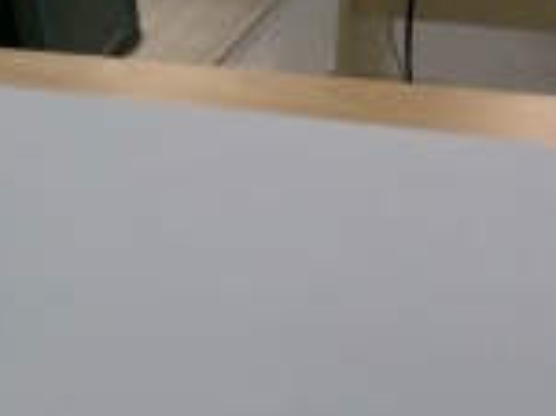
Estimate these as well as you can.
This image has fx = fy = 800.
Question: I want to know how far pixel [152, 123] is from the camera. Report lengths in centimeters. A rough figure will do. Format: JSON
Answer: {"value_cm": 37}

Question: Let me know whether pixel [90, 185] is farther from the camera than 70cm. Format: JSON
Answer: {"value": false}

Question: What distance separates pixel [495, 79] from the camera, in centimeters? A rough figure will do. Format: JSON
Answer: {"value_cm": 220}

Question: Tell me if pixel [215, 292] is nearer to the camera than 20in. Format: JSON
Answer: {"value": true}

